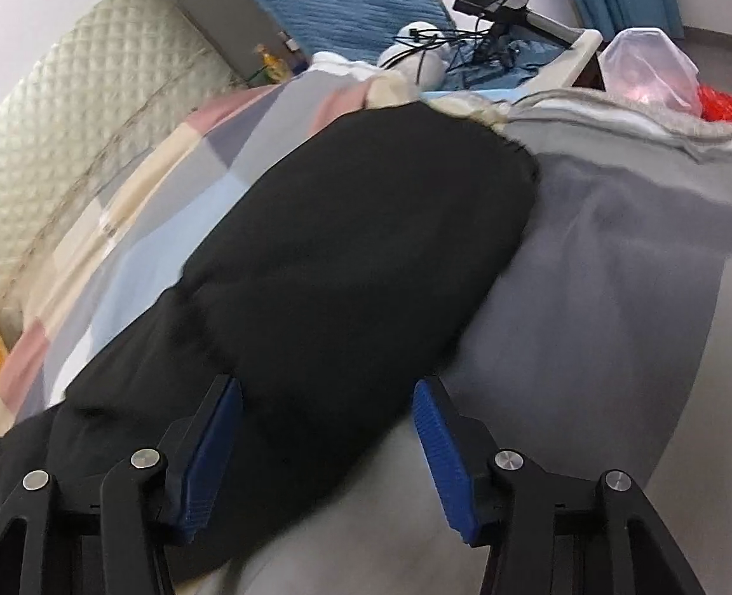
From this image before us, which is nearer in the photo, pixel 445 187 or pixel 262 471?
pixel 262 471

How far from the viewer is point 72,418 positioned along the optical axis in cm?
15.0

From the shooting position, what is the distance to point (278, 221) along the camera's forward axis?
0.537ft

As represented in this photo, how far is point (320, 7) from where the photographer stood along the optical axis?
0.570m

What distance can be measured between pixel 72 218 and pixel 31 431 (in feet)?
2.851

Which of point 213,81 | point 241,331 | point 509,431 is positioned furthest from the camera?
point 213,81

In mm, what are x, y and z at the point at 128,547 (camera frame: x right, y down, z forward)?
(-37, 42, 45)

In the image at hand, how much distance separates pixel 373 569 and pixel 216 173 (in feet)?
1.420

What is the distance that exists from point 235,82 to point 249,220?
966 mm

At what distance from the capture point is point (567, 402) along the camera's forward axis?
0.345ft

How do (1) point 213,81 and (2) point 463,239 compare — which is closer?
(2) point 463,239

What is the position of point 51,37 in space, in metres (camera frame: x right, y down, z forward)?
(-0.832, -0.706, 0.613)

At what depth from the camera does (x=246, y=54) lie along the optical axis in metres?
0.896

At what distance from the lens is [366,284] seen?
13.5cm

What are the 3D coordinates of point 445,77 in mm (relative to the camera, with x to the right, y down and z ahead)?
(153, -391, 615)

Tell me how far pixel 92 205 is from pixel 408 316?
2.705 ft

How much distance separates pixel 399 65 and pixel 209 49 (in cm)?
59.9

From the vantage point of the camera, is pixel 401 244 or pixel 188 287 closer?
pixel 401 244

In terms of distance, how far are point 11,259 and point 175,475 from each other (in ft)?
3.673

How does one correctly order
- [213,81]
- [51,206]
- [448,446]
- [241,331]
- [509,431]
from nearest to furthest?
1. [448,446]
2. [509,431]
3. [241,331]
4. [51,206]
5. [213,81]

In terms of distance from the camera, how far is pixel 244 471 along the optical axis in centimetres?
11.8

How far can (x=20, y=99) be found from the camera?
589 mm

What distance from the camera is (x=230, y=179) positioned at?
377 millimetres
